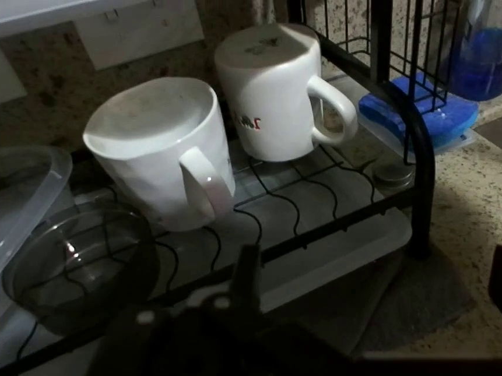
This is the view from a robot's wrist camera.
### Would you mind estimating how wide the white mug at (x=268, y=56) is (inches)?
3.4 in

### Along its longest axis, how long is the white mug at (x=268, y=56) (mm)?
127 mm

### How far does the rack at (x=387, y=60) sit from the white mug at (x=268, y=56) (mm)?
102 mm

